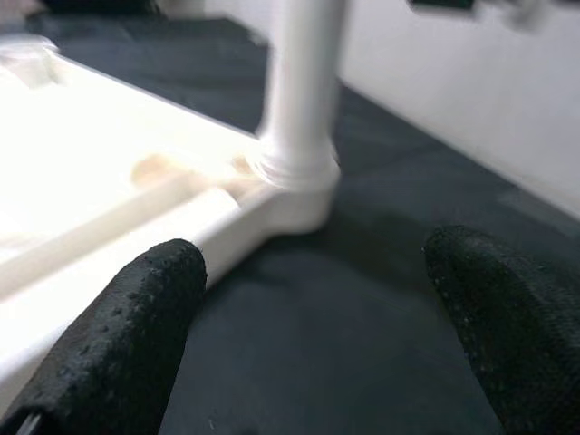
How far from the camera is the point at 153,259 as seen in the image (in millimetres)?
80

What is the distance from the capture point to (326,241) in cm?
25.1

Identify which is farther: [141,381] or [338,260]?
[338,260]

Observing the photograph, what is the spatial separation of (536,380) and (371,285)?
160 millimetres

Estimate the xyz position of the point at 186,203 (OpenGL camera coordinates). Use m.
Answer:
(-0.065, 0.011, -0.226)

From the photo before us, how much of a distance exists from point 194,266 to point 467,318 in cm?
6.6

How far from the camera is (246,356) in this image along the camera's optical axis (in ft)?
0.603

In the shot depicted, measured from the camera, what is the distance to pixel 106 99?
0.333m

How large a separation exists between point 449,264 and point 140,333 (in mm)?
71

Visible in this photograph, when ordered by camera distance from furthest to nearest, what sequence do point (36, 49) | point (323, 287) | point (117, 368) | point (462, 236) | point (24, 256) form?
point (36, 49), point (323, 287), point (24, 256), point (462, 236), point (117, 368)

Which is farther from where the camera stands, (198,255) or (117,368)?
(198,255)

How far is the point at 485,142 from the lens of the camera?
0.404 m

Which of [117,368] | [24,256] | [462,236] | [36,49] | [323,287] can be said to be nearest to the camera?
[117,368]

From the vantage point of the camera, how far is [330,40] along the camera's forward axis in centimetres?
19.2

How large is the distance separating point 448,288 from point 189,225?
15.2 cm

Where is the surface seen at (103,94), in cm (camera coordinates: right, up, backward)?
(-17.3, 11.6, -33.3)

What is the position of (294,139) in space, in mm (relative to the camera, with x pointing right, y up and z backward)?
(1, 49, -222)

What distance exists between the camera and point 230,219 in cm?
21.3

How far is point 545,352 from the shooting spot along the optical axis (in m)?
0.062

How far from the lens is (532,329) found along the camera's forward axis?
0.212ft

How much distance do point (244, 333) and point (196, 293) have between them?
4.34 inches

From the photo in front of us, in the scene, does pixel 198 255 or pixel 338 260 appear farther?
pixel 338 260

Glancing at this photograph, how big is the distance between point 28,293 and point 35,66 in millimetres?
315
